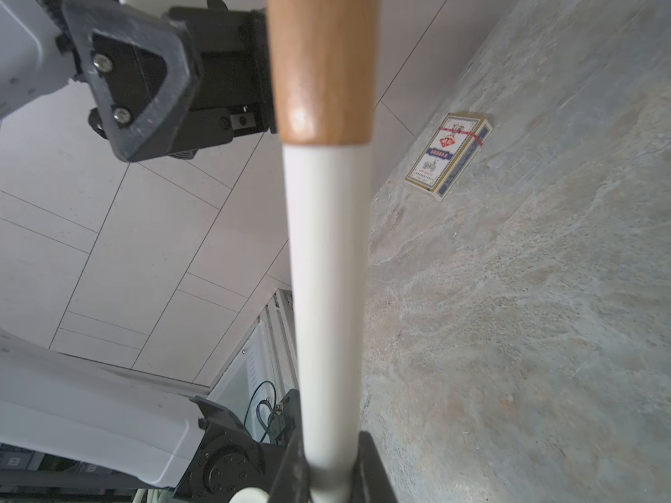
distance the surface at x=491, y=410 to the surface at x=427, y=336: 3.4in
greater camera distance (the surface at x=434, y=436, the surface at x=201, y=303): The surface at x=201, y=303
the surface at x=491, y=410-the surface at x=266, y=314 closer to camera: The surface at x=491, y=410
